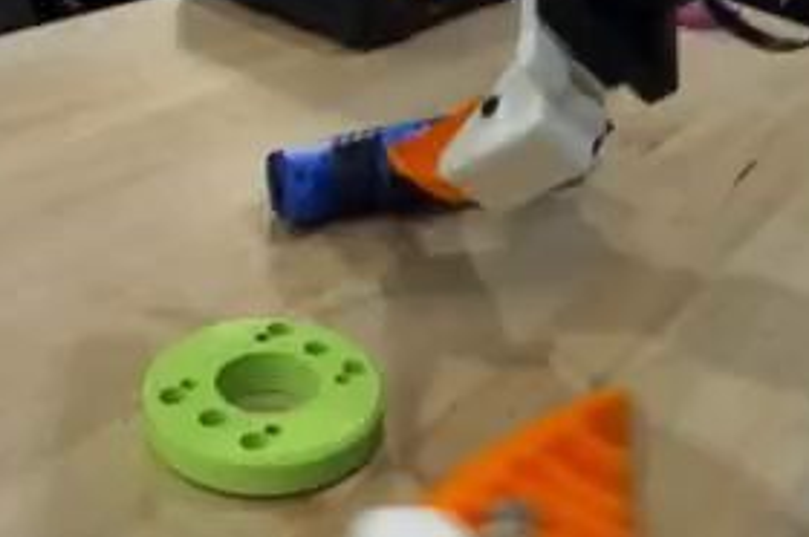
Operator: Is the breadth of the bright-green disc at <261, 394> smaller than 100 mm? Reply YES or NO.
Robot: YES
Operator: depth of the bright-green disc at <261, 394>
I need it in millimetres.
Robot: 421 mm
